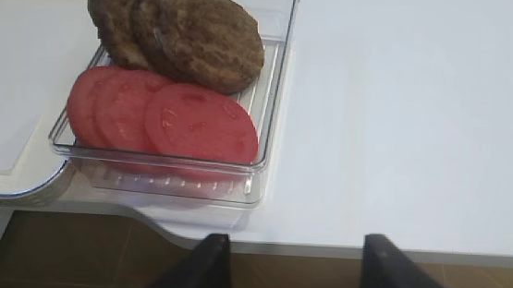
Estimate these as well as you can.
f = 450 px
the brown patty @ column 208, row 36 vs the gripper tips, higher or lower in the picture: higher
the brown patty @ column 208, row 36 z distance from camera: 346 millimeters
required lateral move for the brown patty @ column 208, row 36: left
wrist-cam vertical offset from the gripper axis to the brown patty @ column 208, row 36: 39 millimeters up
